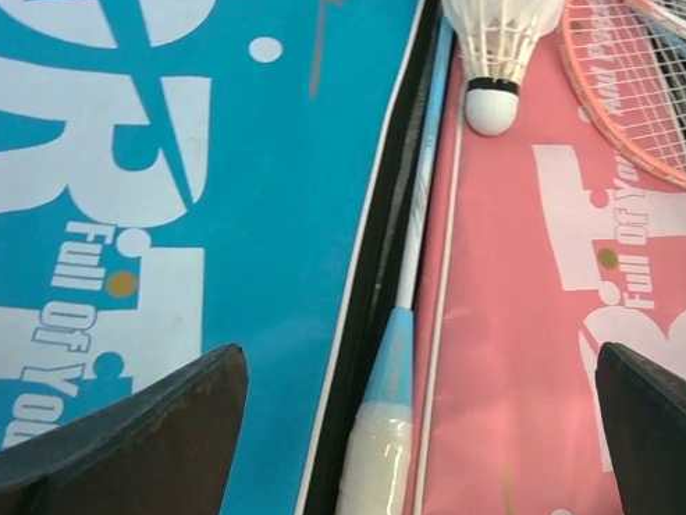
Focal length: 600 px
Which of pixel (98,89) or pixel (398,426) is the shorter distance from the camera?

pixel (398,426)

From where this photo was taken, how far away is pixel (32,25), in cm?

30.1 centimeters

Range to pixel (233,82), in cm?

30.4 centimeters

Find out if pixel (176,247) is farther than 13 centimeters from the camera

yep

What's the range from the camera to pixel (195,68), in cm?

30.5 centimeters

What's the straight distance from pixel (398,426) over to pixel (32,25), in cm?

24.5 centimeters

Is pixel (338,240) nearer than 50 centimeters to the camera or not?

yep

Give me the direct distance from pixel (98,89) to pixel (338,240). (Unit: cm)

12.9 centimeters

